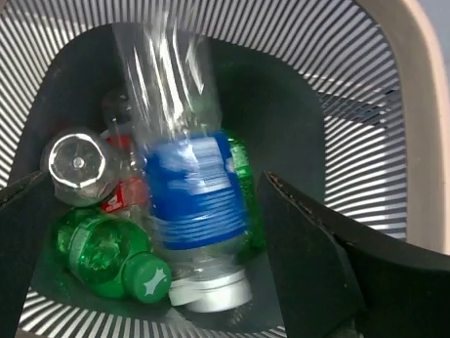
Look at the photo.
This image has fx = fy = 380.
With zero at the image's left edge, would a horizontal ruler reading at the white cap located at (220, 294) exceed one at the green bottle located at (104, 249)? Yes.
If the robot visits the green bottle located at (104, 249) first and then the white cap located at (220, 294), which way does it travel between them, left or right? Right.
